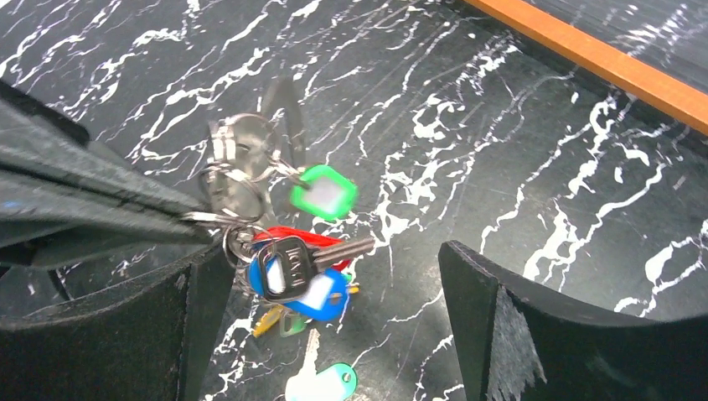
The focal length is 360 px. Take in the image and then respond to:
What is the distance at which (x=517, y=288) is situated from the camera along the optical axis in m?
0.09

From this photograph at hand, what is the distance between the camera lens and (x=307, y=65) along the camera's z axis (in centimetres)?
34.9

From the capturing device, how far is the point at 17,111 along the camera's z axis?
9.8 cm

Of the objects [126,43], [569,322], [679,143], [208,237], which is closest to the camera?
[569,322]

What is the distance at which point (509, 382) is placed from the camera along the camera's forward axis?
0.08 m

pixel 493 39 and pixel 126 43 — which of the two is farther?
pixel 126 43

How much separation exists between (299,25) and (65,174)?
1.049ft

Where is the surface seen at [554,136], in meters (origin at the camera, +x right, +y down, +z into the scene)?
(0.152, -0.049, 0.274)

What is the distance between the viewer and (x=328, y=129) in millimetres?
318

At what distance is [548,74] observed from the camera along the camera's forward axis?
0.961 ft

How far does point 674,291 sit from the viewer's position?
223 mm

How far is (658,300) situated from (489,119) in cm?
16.5

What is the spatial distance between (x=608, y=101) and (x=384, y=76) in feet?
0.59

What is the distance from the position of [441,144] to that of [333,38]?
6.19 inches

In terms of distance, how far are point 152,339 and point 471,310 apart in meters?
0.09

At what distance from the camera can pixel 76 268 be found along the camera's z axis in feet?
1.06

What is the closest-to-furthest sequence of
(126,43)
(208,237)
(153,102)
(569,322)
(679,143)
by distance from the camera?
(569,322)
(208,237)
(679,143)
(153,102)
(126,43)

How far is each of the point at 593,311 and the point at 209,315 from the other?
0.11m

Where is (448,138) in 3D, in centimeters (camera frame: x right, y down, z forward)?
(7.6, -5.0, 29.2)

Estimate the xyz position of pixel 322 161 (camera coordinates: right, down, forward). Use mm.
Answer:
(-27, -33, 308)

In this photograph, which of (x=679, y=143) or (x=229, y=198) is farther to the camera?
(x=679, y=143)

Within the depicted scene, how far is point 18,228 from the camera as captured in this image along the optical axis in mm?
112
